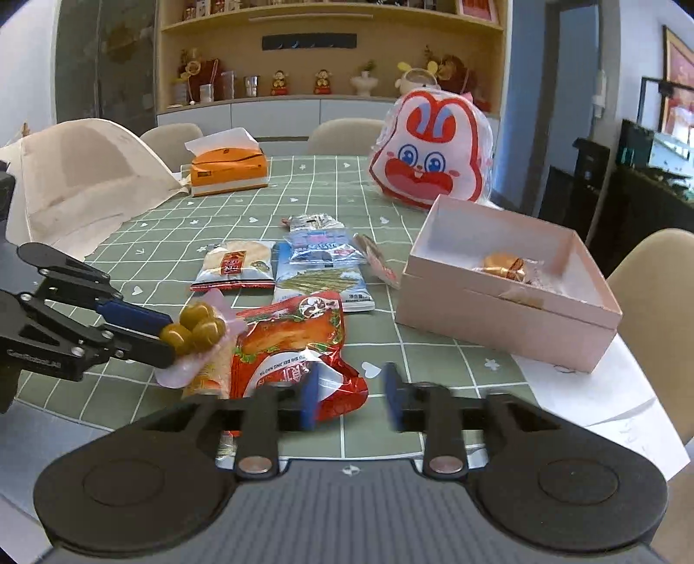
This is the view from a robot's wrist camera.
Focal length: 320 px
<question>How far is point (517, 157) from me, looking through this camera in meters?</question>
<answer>2.609</answer>
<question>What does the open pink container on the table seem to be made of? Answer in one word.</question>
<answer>Cardboard</answer>
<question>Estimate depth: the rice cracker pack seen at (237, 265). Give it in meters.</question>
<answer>0.320</answer>
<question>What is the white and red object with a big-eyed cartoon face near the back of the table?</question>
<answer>It is a bag with a cartoon rabbit face on it.</answer>
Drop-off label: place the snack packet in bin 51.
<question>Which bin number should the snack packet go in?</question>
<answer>Bin 51</answer>
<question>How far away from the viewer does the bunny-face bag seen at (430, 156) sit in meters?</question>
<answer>0.482</answer>
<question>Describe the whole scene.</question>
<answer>A dining table with a green checked cloth holds several packaged snacks, an open box and a bag with a cartoon face. Black robot grippers are visible in the foreground and at the left. Behind the table are chairs and a shelf with small ornaments.</answer>
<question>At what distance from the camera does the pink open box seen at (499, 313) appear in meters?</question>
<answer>0.243</answer>
